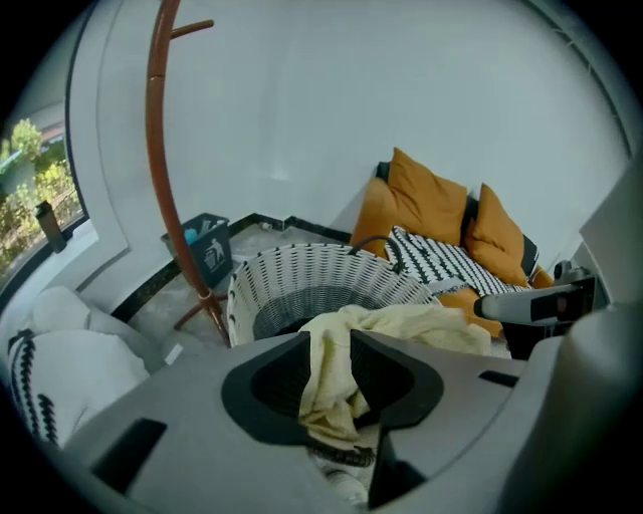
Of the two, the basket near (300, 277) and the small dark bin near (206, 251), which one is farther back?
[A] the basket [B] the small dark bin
B
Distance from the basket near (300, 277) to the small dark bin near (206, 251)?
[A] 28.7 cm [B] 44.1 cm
B
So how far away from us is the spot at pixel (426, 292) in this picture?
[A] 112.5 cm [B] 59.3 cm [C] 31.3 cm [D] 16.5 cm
C
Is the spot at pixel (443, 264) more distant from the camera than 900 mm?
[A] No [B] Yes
A
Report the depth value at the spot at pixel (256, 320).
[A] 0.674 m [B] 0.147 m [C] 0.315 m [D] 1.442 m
C
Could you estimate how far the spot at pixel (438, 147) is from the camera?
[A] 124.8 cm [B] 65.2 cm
B
